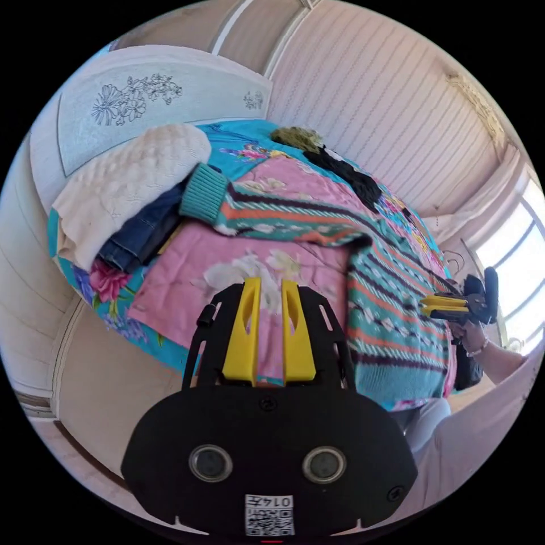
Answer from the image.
The camera is separated from the spot at pixel (213, 267) by 9.7 inches.
As for the spot at pixel (143, 272) and the spot at pixel (404, 265), the farther away is the spot at pixel (404, 265).
Looking through the camera, the spot at pixel (344, 283) is about 13.0 inches away.
Checking the spot at pixel (240, 154) against the spot at pixel (394, 325), the farther from the camera turns out to be the spot at pixel (240, 154).
